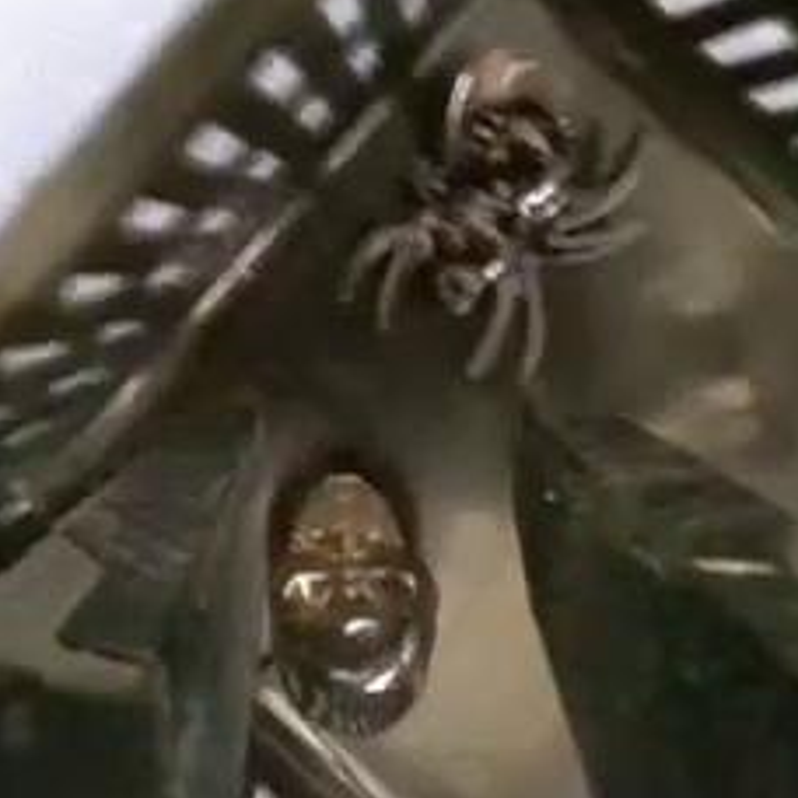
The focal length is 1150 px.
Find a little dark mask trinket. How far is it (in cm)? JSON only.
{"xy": [344, 575], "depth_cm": 12.5}
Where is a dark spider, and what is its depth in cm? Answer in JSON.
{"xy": [495, 204], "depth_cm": 12.0}
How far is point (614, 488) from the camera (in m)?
0.08
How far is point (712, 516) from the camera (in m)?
0.08
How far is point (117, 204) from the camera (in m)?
0.07
